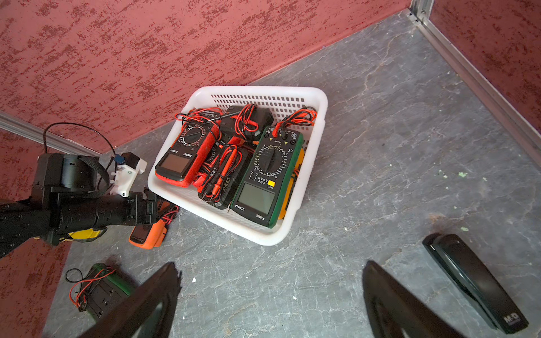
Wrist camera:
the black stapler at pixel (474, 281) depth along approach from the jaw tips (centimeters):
8.1
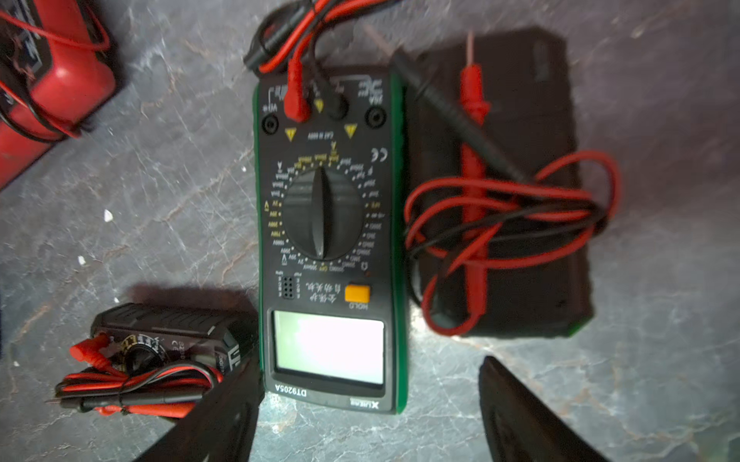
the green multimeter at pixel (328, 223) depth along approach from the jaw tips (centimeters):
5.6
